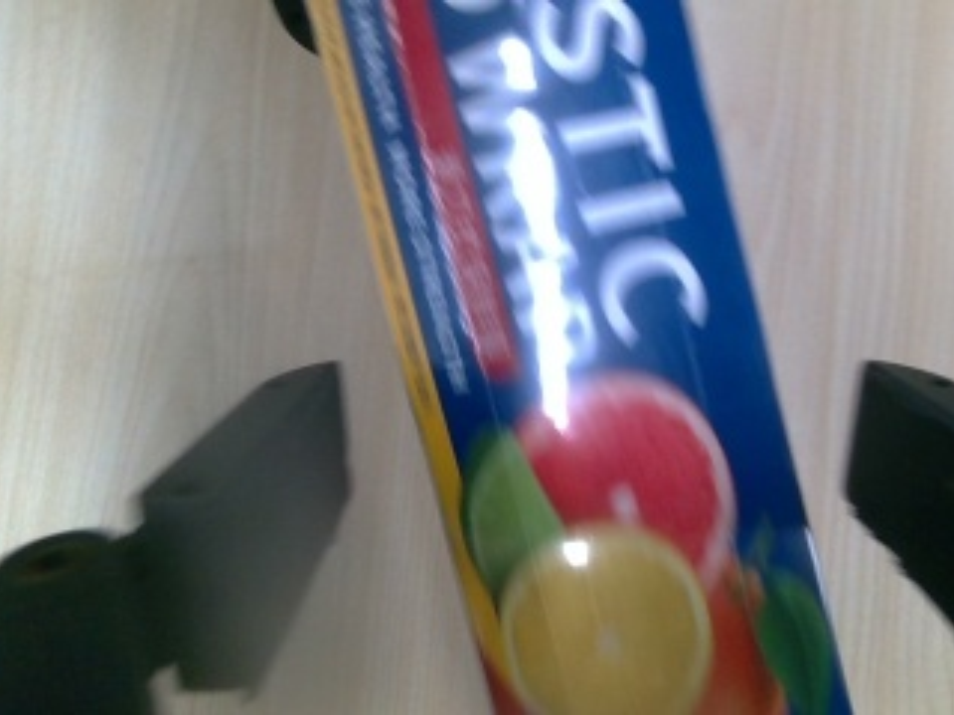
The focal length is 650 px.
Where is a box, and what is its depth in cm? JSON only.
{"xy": [558, 260], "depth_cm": 8.2}
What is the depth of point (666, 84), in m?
0.08
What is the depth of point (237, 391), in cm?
20.6
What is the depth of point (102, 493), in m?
0.20
